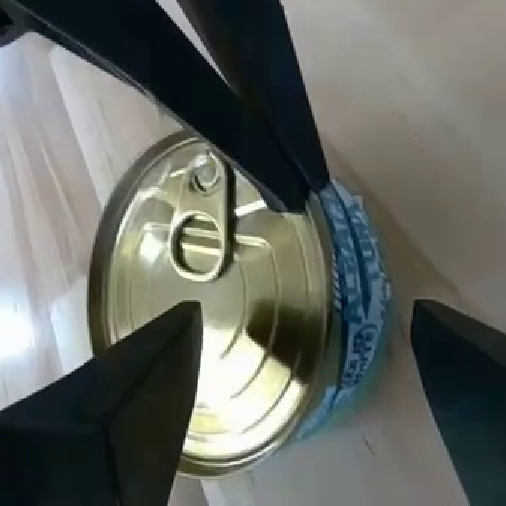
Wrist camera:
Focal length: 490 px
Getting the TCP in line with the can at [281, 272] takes 0.7 cm to the left and 1.1 cm up.
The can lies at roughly 11.0 cm from the camera.
